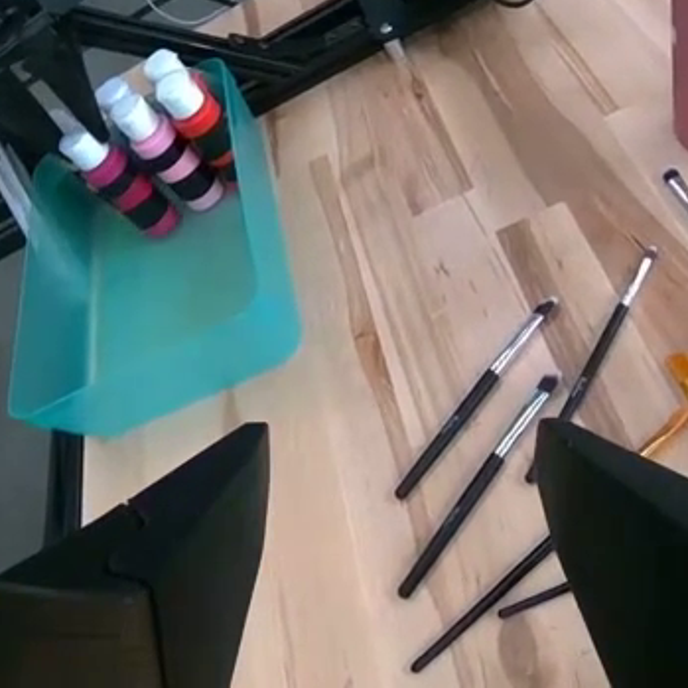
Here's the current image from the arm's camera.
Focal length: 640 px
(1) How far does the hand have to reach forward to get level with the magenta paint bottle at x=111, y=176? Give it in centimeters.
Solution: Roughly 38.0 cm.
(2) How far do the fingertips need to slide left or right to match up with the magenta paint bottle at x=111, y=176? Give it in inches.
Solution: Close to 7.5 in to the left.
